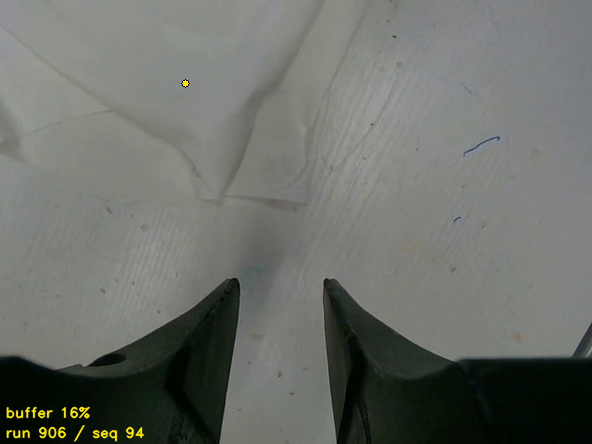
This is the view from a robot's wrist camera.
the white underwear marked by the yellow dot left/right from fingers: Left: 1.9 inches.
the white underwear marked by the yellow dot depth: 6.8 inches.
